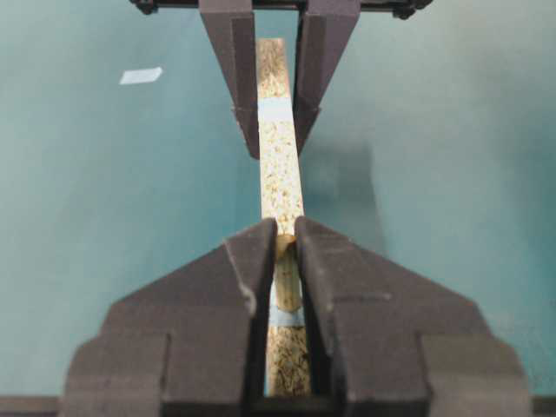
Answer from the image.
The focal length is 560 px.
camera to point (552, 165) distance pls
It's roughly 24.1 cm from the lens.

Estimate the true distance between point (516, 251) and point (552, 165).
Just about 5.3 cm.

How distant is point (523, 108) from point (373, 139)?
Just about 7.5 cm.

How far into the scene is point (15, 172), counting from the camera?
The depth is 26.9 cm.

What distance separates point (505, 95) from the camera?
Approximately 27.4 cm.

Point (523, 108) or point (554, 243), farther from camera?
Point (523, 108), by depth.

